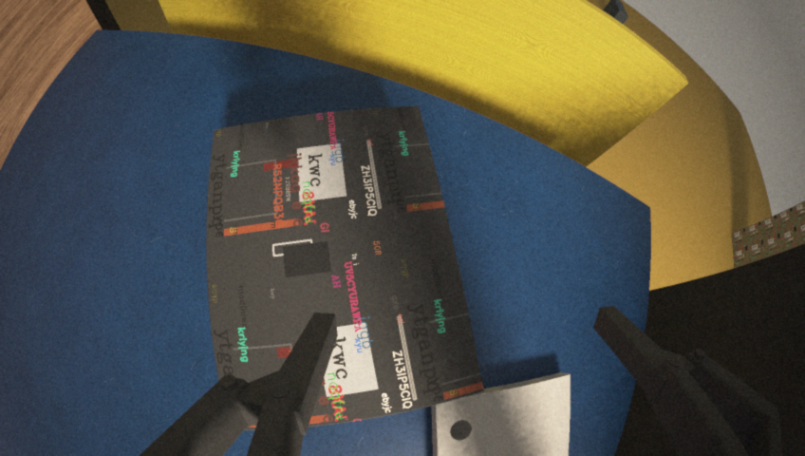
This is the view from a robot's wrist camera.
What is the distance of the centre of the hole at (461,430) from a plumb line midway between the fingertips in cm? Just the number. 10.0
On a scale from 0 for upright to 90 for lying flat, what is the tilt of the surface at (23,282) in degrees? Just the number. 90
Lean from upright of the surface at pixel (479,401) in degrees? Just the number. 90
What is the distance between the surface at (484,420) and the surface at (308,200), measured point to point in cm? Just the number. 22.5
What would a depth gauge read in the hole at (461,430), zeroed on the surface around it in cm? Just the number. 1.5
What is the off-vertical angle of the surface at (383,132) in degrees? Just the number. 90
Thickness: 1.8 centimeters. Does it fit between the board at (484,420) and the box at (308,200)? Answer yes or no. No.
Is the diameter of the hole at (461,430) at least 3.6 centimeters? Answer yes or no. No.
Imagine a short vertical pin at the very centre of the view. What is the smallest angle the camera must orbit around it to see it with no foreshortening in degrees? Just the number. 70
